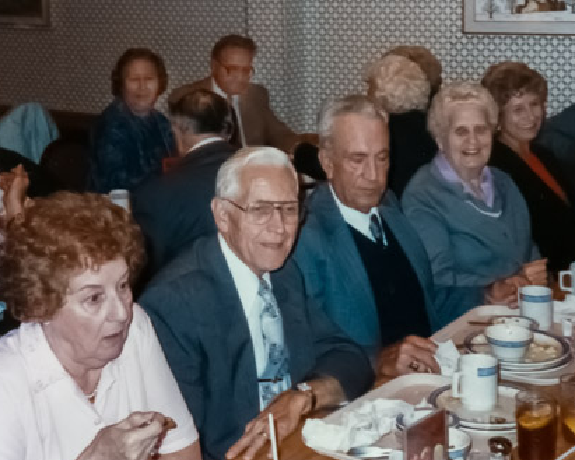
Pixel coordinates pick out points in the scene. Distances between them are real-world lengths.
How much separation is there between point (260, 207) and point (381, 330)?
0.79 m

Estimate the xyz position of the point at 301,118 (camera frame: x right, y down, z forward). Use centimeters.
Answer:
(10, -78, 712)

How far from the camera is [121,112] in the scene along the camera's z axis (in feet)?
18.8

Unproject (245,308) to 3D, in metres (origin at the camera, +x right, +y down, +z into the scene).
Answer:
(-0.11, 0.21, 2.68)

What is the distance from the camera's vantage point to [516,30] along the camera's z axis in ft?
20.3

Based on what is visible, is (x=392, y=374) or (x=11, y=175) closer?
(x=392, y=374)

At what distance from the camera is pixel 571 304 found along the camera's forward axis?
3.20m

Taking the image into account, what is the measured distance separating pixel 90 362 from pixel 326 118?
1.53 metres

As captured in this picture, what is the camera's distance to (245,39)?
20.8 feet

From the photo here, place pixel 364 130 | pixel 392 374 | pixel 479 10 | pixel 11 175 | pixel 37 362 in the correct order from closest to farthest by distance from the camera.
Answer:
pixel 37 362, pixel 392 374, pixel 364 130, pixel 11 175, pixel 479 10

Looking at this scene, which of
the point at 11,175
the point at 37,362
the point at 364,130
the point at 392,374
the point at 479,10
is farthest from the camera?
the point at 479,10

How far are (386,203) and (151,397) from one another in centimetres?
142

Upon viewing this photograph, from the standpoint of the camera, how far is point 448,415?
2.08m

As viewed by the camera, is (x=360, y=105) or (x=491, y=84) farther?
(x=491, y=84)

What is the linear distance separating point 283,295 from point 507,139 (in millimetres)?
2133

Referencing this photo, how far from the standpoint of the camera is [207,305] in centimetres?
259

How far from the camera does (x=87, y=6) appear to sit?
7764mm

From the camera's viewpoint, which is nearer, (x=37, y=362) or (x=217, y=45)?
(x=37, y=362)

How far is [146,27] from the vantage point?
7.43 metres

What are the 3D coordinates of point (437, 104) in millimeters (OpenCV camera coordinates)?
(582, -489, 3939)

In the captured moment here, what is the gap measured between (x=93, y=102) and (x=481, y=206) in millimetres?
4751

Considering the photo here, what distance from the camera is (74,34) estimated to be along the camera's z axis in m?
7.89

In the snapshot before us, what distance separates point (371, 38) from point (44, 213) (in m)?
4.95
